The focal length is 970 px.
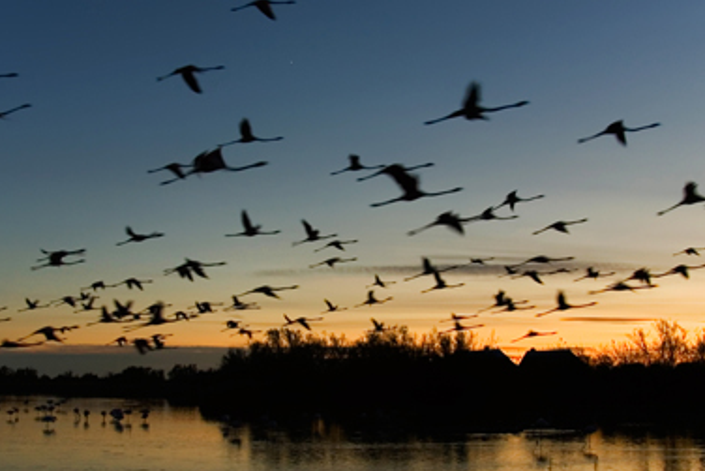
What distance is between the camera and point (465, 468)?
3656cm

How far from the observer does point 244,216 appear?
20371 millimetres

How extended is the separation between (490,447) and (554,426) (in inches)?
563

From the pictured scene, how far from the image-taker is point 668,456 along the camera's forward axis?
1646 inches

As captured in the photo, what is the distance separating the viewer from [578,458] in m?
40.8

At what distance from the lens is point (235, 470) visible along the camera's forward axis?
117 feet

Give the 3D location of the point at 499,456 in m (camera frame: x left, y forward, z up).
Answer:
(-6.32, 40.98, -9.51)

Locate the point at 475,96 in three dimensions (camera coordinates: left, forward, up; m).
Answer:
(-1.79, 14.18, 2.01)

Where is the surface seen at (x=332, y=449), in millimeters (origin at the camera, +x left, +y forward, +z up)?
(899, 43820, -9803)

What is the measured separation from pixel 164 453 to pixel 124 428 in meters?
18.1

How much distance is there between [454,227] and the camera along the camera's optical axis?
17.1 metres

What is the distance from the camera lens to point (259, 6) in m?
12.7

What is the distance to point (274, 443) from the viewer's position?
4696cm

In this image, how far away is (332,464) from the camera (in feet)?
122

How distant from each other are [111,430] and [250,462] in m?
23.0
